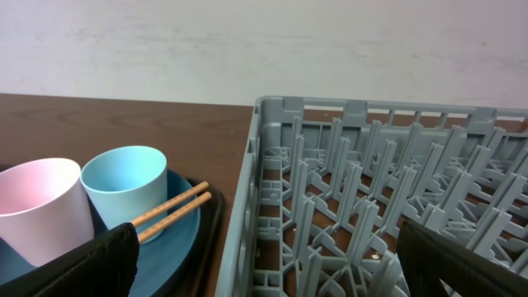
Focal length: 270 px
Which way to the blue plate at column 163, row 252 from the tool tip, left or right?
Left.
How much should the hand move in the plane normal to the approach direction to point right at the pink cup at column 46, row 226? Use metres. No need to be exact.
Left by 0.18 m, down by 0.08 m.
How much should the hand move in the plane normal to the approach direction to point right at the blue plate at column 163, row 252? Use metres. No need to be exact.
Left by 0.10 m, down by 0.14 m.
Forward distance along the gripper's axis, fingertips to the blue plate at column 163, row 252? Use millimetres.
About 132 mm.
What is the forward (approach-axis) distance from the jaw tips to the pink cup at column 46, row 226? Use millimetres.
About 101 mm.
